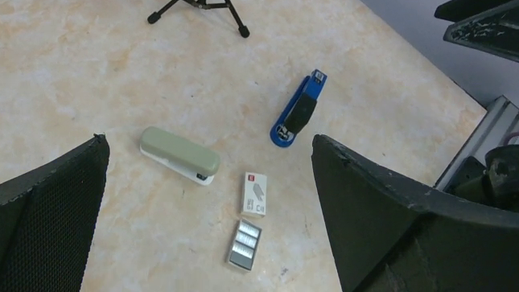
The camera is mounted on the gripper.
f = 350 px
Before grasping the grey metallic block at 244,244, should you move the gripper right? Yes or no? Yes.
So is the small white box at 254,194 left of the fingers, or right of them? Right.
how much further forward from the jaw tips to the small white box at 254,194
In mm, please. 117 millimetres.
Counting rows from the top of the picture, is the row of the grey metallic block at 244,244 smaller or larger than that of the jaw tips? Larger.
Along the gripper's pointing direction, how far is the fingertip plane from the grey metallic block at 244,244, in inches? 2.3 inches.
